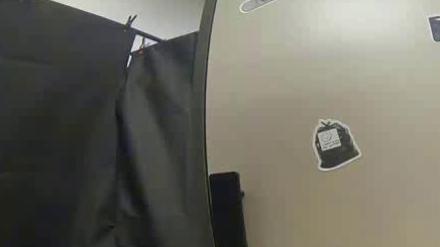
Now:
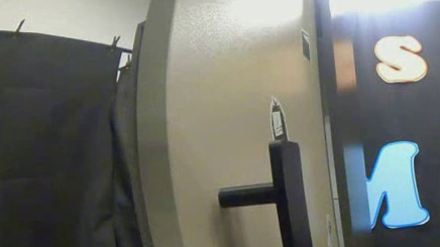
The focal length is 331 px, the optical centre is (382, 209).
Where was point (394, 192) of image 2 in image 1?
out of view
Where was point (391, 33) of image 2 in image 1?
out of view
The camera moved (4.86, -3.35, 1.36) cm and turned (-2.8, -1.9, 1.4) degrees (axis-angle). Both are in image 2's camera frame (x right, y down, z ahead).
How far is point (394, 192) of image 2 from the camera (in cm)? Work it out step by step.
Same point in image 1: out of view, so can't triangulate
Depth by eye ≈ 113.2 cm
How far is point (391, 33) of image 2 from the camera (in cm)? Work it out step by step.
Same point in image 1: out of view, so can't triangulate
Depth by eye ≈ 113.3 cm
